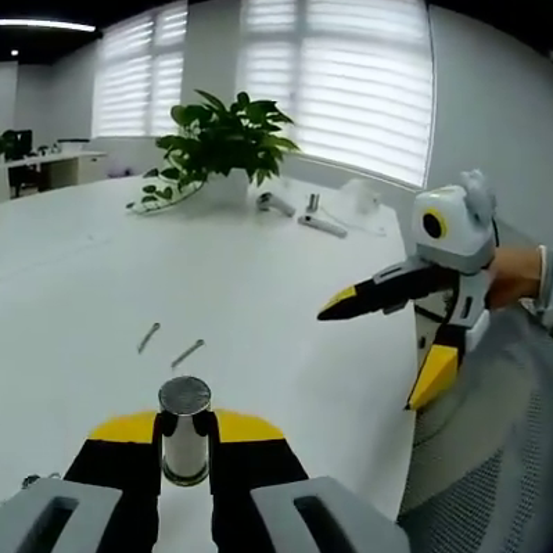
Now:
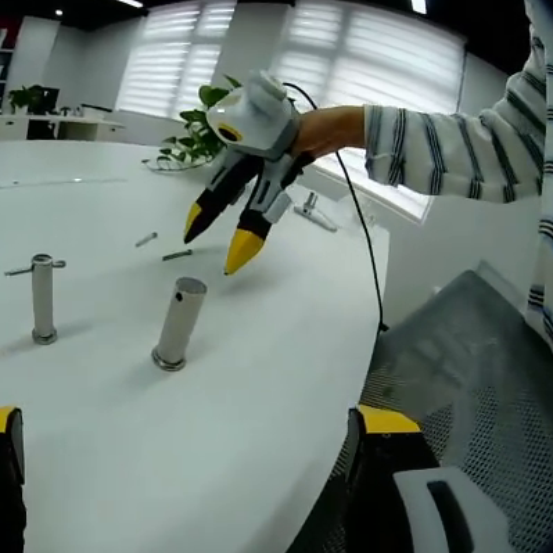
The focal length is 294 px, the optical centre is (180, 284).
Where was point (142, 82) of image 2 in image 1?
[112, 105]
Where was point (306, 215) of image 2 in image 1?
[311, 223]
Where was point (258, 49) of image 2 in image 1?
[220, 47]
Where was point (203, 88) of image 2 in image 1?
[174, 107]
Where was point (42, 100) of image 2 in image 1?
[17, 145]
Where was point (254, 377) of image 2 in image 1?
hidden
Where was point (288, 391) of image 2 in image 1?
hidden
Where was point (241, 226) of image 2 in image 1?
moved
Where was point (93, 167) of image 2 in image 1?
[76, 226]
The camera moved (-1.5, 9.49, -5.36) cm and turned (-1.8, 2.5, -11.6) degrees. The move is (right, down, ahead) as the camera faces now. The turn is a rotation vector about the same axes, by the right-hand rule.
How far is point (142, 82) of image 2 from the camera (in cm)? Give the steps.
In image 1: (112, 105)
Lens distortion: too large to triangulate
Depth ≈ 327.2 cm
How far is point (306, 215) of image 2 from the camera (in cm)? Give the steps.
In image 1: (311, 223)
Lens distortion: too large to triangulate
Depth ≈ 84.7 cm
